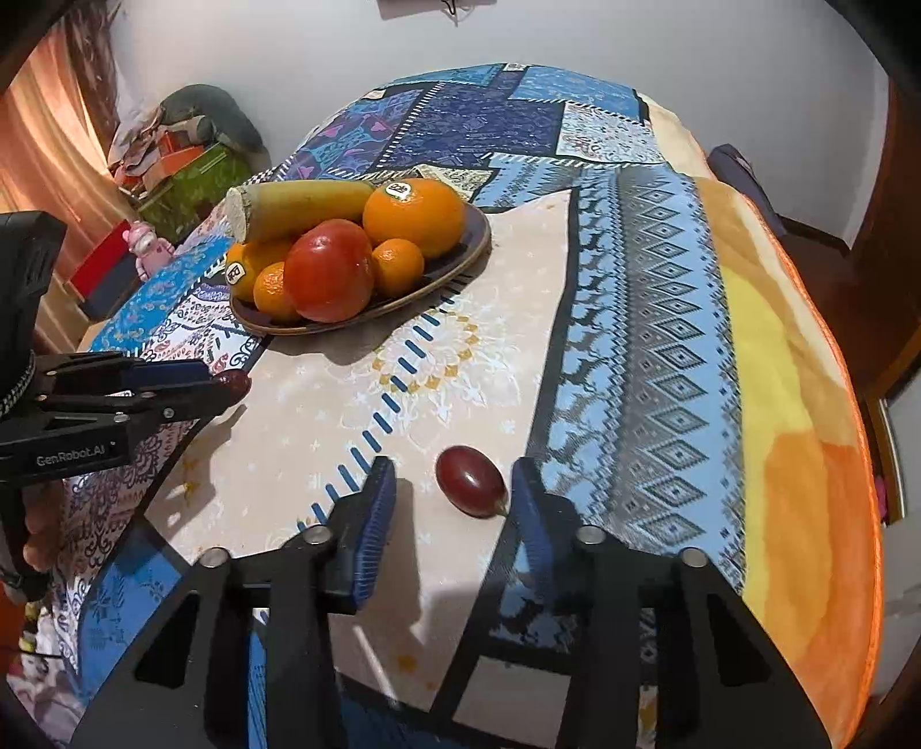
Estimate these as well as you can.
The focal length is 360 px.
Approaching the red tomato near x=327, y=266 to sweep it apart from the dark red grape near x=468, y=477: come at it from the right or left, in camera terms? -> right
If the image were wrongly displayed as its mirror image, which way would one look from the dark red grape near x=468, y=477 to find the red tomato near x=327, y=266, right or left? -> right
With scissors working down from the picture's top, which of the dark red grape near x=468, y=477 or the red tomato near x=327, y=266 do they reach first? -> the red tomato
Which of the red tomato near x=327, y=266 or the dark red grape near x=468, y=477 leaves more empty space between itself and the top of the image? -> the dark red grape
